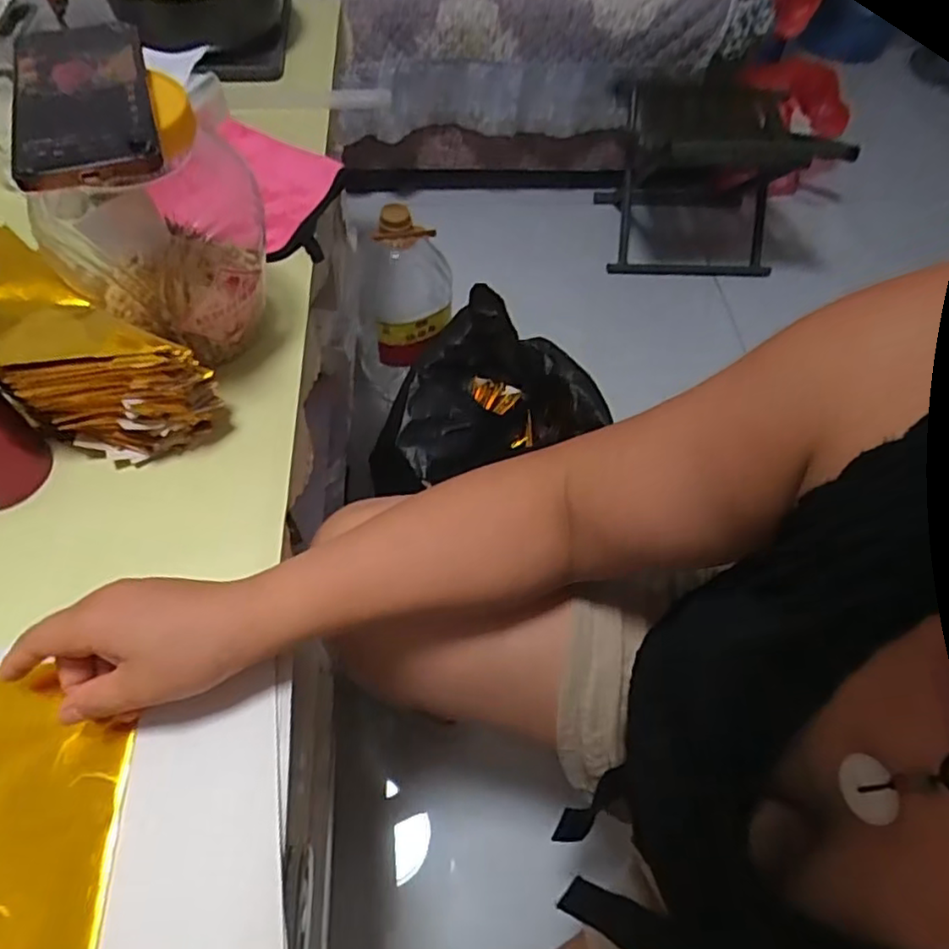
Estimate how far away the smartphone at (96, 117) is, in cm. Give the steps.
Edge pixels: (86, 26), (86, 186)
Real size across the line of sight ≈ 9.4 cm
Size in pixels = 186 - 26 = 160 px
Focal length ≈ 640 px
Depth = focal length × real size / size in pixels = 640 × 9.4 / 160 = 37.6 cm
